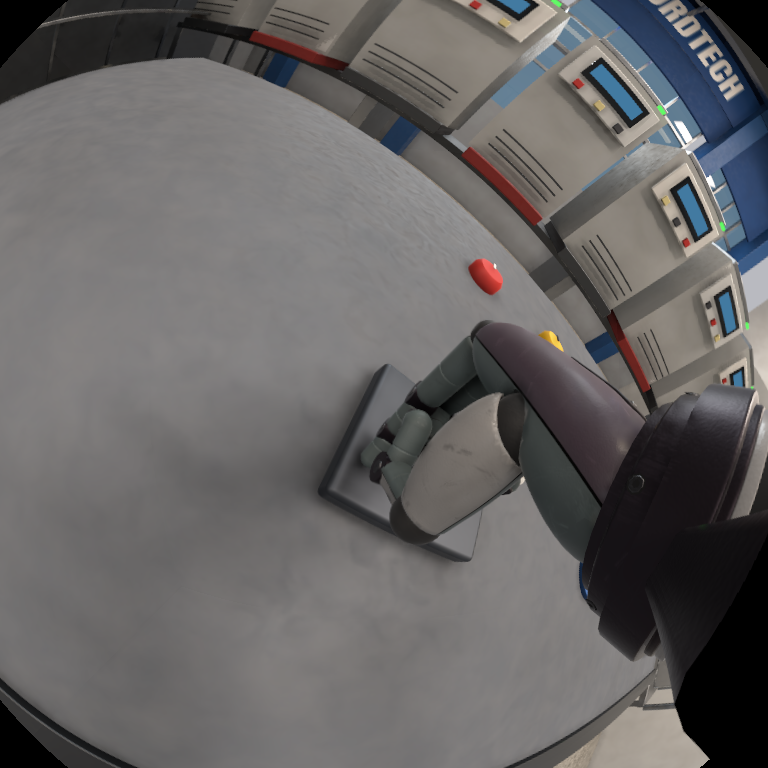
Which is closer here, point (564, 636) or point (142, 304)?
point (142, 304)

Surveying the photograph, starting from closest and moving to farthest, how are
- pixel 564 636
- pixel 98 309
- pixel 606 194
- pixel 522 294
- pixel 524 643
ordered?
pixel 98 309, pixel 524 643, pixel 564 636, pixel 522 294, pixel 606 194

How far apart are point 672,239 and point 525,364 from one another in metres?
2.188

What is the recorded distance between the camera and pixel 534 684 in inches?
7.76

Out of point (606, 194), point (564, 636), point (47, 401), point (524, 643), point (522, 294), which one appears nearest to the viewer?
point (47, 401)

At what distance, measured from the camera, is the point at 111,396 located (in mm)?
131

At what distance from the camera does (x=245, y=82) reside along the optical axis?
1.379 ft

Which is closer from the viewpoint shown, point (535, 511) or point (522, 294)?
point (535, 511)

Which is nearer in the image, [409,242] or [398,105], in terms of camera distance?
[409,242]

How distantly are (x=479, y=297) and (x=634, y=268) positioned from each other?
70.73 inches

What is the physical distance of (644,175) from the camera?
947 millimetres

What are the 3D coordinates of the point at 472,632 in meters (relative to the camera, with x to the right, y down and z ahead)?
(0.080, 0.225, 0.198)

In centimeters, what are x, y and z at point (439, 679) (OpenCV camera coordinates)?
(4.6, 24.7, 16.0)

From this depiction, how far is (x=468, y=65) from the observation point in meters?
0.882

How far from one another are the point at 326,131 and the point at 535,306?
24.17 inches

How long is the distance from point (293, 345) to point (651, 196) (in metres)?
2.070

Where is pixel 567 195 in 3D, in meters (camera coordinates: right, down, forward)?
(1.046, -1.074, 1.245)

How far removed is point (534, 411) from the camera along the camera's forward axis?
71 millimetres

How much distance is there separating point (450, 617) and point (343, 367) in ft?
0.768

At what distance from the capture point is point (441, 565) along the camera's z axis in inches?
8.44

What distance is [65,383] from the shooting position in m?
0.112

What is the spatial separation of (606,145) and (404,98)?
1134mm

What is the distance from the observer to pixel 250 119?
1.124ft
